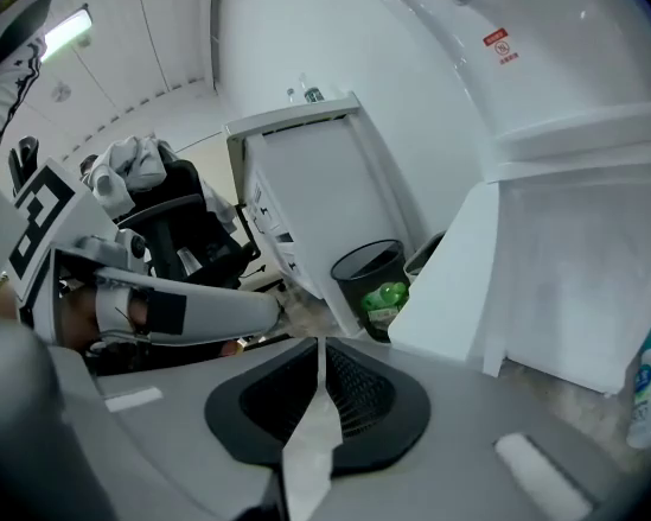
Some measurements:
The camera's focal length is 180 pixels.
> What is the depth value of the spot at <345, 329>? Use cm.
Approximately 65.1 cm.
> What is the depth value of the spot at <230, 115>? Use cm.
155.1 cm from the camera.
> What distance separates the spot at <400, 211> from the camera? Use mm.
The spot at <400, 211> sits about 668 mm away.
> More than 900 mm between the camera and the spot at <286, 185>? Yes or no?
No.
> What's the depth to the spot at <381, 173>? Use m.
The camera is 0.622 m from the spot at <381, 173>.
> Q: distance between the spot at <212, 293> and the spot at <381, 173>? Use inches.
It's about 27.4 in.
